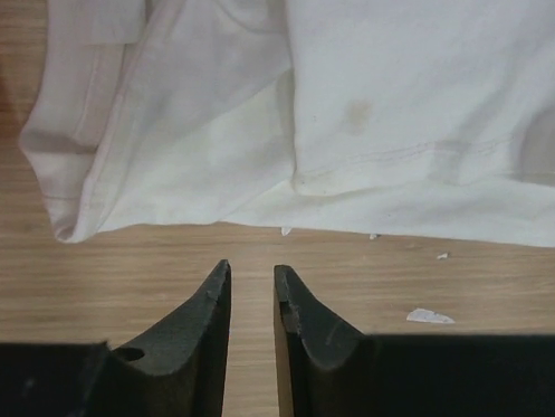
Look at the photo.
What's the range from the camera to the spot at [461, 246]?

Approximately 24.5 centimeters.

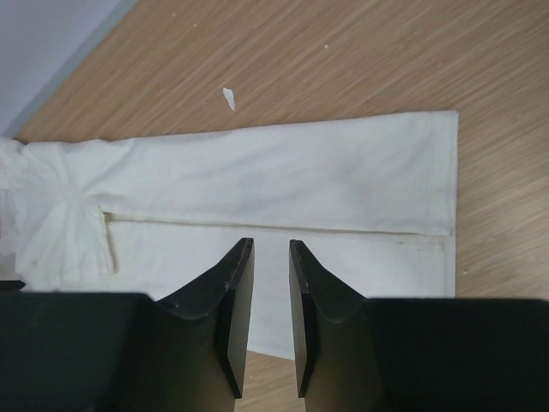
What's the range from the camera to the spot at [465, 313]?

Approximately 3.4 centimeters.

